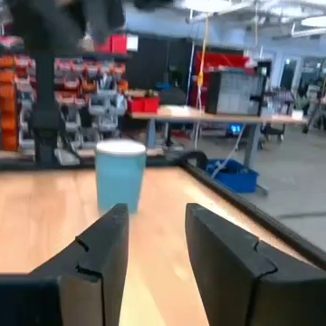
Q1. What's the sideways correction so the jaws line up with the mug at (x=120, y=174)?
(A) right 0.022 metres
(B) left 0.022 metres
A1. B

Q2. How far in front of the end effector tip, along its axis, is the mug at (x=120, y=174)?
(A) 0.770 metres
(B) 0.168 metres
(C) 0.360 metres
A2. C

